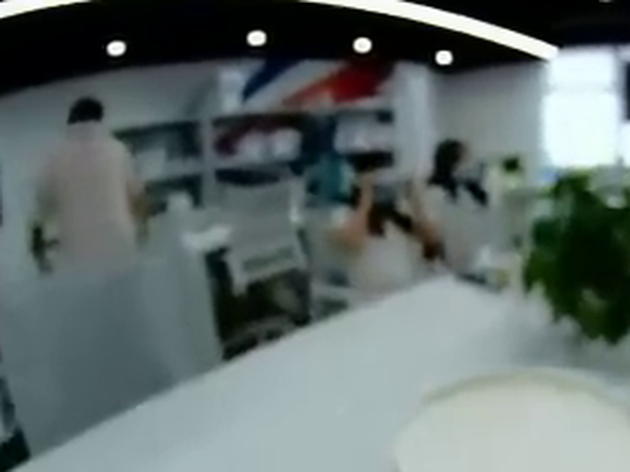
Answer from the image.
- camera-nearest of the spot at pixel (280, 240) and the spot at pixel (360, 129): The spot at pixel (280, 240).
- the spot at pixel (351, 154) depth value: 5.86 m.
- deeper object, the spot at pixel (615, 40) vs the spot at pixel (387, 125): The spot at pixel (387, 125).
